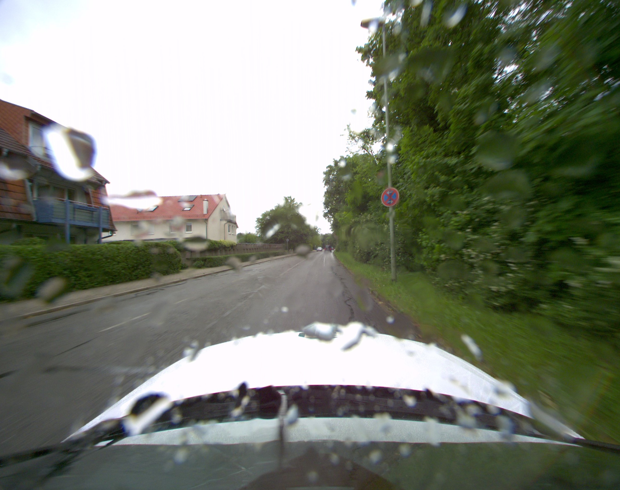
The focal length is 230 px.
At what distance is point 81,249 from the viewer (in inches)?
377

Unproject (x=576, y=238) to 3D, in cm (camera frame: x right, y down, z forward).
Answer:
(344, -6, 304)

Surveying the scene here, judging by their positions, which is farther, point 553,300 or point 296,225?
point 296,225

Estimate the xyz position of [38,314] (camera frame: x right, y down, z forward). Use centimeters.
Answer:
(-721, 182, 607)

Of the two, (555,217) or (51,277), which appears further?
(51,277)

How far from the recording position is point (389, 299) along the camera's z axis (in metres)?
5.82

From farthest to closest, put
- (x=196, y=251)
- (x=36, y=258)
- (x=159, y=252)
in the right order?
(x=196, y=251) > (x=159, y=252) > (x=36, y=258)

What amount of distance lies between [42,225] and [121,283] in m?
6.02

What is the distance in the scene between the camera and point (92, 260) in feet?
32.2

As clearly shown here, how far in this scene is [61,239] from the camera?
13.2 m

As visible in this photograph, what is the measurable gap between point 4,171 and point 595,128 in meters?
18.5

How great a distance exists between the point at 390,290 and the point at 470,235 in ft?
9.12

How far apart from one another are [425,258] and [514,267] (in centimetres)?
295

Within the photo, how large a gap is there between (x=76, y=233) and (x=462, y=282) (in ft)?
63.5

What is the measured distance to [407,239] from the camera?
8.55 m

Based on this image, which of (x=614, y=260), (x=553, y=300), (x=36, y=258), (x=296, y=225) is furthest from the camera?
(x=296, y=225)

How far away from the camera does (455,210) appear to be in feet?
16.1

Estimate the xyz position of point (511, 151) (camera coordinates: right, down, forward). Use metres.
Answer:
(2.44, -1.12, 2.88)

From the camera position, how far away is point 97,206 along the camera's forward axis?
47.5 feet

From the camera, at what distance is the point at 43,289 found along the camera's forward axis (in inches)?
319

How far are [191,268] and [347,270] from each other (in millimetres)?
12116

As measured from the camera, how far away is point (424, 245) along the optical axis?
6349mm

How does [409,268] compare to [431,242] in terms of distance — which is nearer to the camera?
[431,242]
